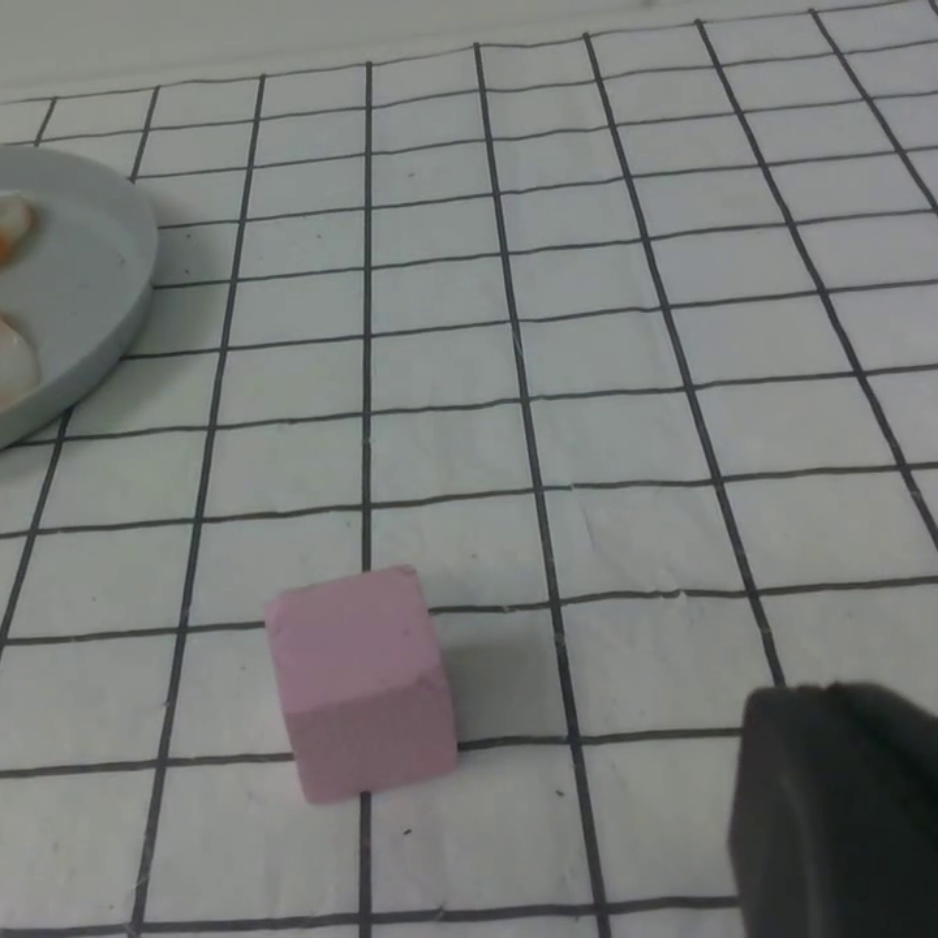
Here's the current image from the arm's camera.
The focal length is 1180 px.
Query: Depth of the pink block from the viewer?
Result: 250 millimeters.
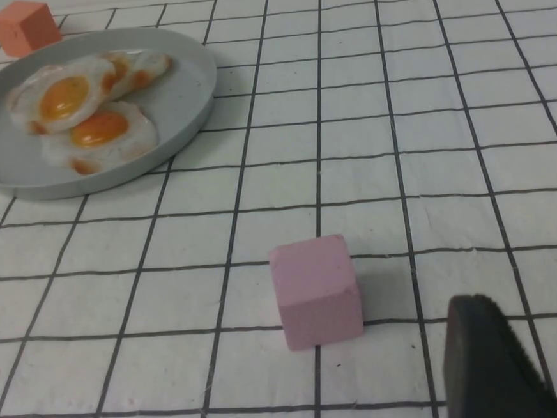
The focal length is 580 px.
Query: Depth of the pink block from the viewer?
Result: 251 millimeters.
